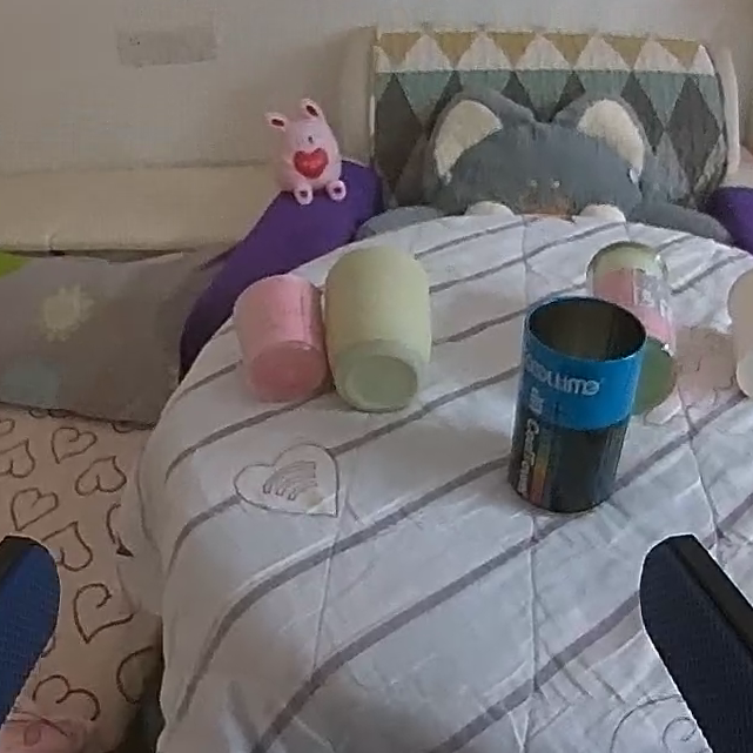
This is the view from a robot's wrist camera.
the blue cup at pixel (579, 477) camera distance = 37.8 centimetres
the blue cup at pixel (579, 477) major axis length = 12.1 centimetres
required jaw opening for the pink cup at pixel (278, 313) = 5.8 centimetres
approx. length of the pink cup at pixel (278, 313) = 8.9 centimetres
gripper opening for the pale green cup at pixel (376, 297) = 7.0 centimetres
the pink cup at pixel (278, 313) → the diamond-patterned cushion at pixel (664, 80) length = 103.3 centimetres
